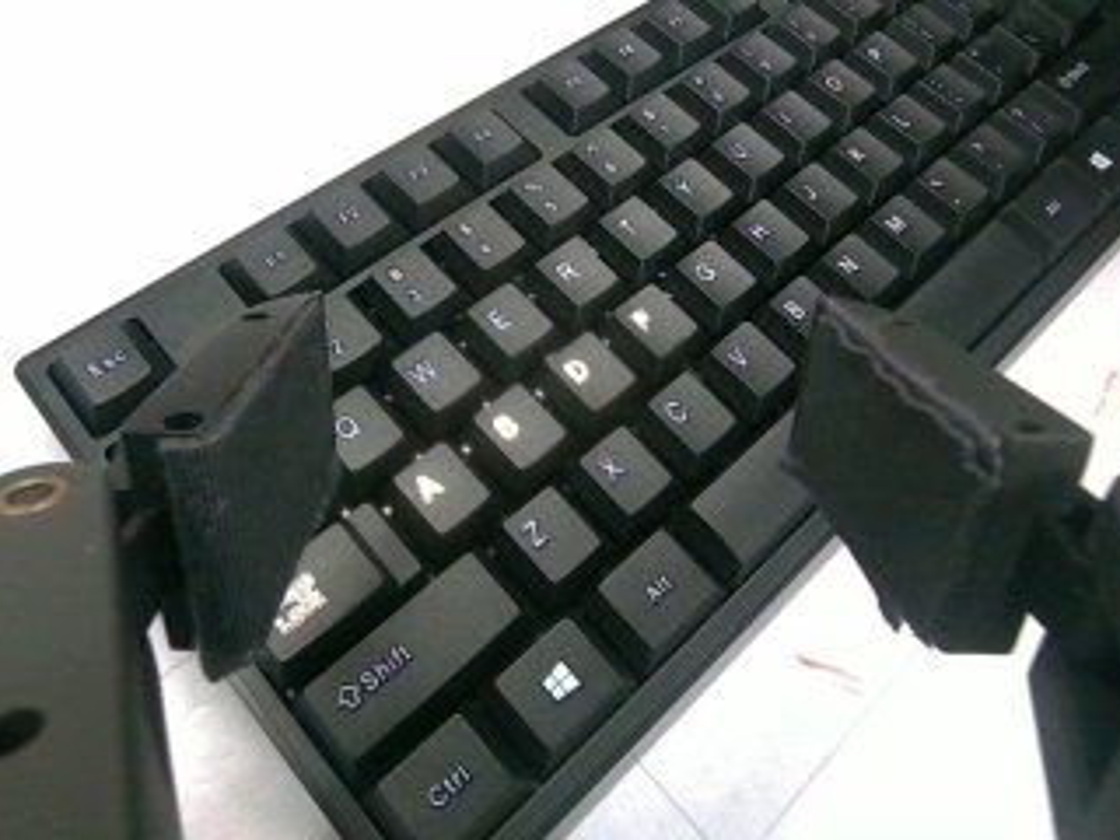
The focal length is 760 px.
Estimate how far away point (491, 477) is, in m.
0.14
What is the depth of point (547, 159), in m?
0.18
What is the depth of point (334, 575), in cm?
12.9
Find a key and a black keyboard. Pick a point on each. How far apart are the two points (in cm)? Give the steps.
Key: at (656, 600), depth ≈ 13.3 cm
Black keyboard: at (572, 260), depth ≈ 16.0 cm
Gap in the image plane ≈ 6.6 cm
Depth gap = 16.0 − 13.3 = 2.7 cm
Straight-line distance = √(gap in the image plane² + depth gap²) = √(6.6² + 2.7²) = 7.1 cm
